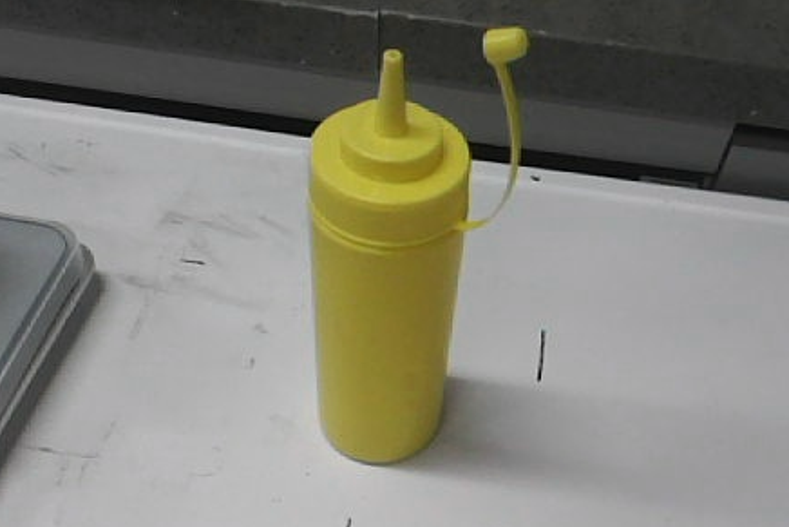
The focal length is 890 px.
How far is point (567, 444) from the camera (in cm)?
45.6
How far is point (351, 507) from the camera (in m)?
0.426
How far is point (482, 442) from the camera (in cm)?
45.4
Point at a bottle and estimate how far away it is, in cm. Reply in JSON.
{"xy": [388, 158], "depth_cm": 31.9}
